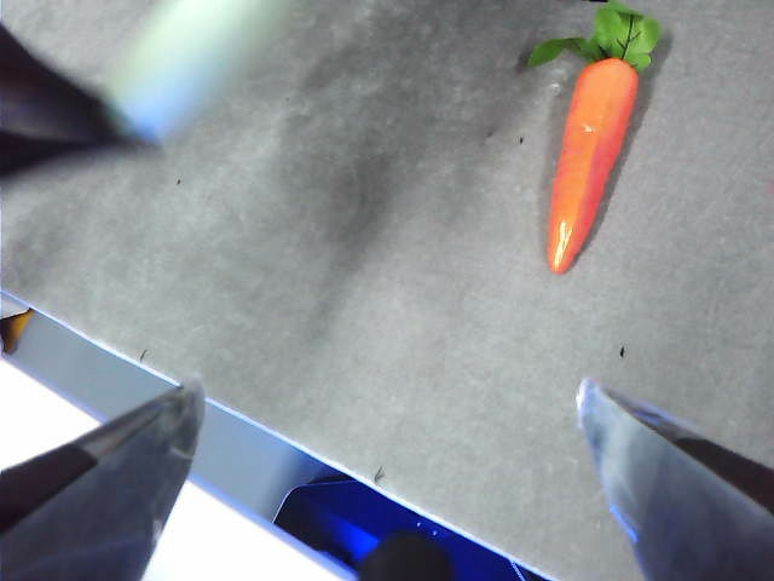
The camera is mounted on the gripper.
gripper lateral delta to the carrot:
15 cm right
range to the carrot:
35 cm
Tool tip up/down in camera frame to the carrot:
up
